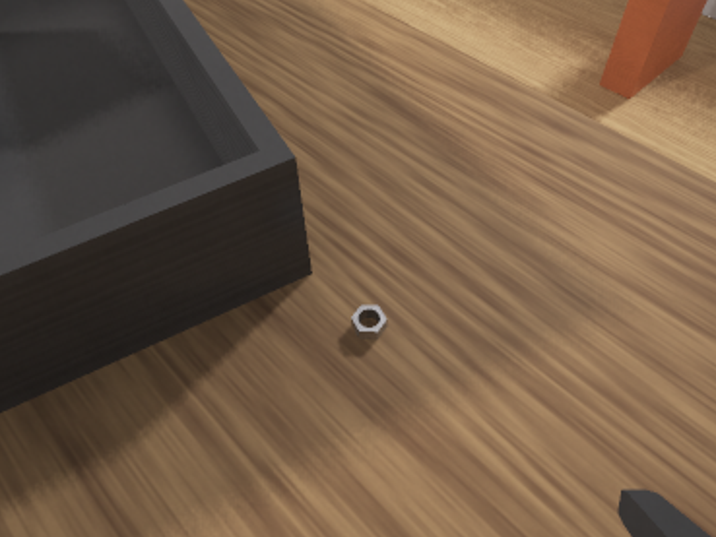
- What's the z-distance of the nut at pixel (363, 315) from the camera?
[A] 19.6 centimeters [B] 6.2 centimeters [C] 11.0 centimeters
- A
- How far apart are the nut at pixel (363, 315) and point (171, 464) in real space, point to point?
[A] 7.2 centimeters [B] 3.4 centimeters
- A
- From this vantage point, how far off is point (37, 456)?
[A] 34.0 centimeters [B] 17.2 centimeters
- B
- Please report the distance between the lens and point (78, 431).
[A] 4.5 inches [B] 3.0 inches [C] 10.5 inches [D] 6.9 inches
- D
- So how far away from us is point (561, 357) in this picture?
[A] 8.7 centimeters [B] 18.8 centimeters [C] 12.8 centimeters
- B
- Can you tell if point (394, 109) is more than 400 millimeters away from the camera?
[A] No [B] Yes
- A
